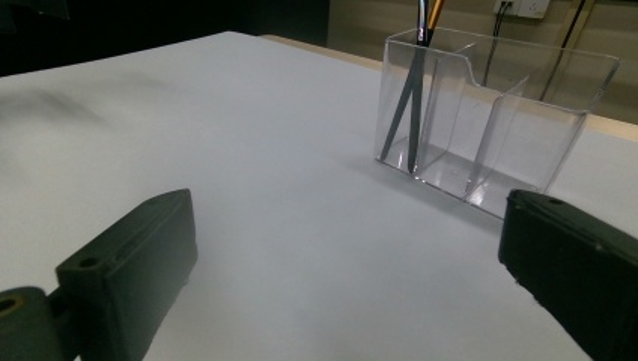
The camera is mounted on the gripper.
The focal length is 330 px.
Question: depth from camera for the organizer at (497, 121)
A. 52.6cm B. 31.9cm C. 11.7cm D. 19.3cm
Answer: D. 19.3cm

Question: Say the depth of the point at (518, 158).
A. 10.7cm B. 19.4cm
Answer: B. 19.4cm

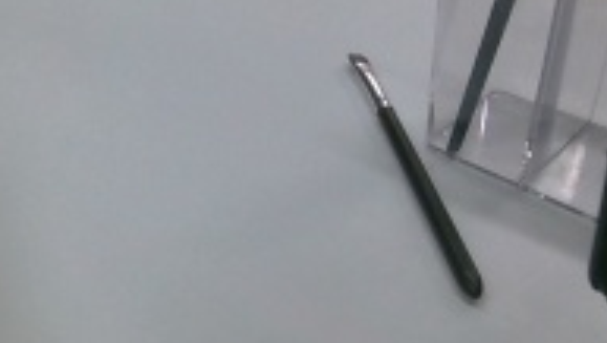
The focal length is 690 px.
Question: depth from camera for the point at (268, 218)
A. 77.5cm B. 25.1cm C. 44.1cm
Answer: B. 25.1cm

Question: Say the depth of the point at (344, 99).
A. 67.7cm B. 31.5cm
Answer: B. 31.5cm

